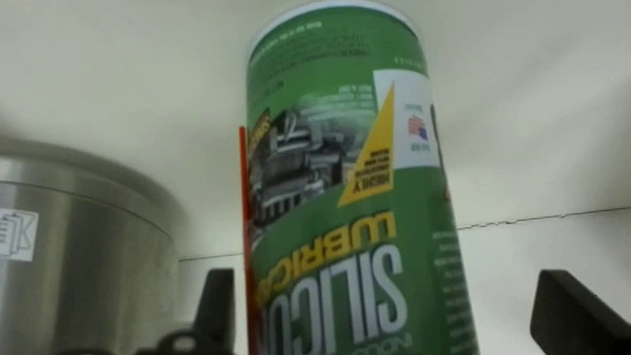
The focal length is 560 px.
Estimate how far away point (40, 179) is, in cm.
22.4
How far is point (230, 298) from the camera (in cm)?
13.9
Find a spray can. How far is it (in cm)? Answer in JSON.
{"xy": [346, 203], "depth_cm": 14.8}
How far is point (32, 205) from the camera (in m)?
0.218
